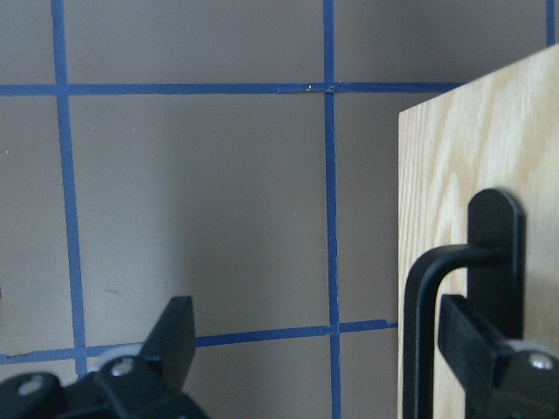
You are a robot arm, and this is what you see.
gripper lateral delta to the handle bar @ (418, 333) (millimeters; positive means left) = -36
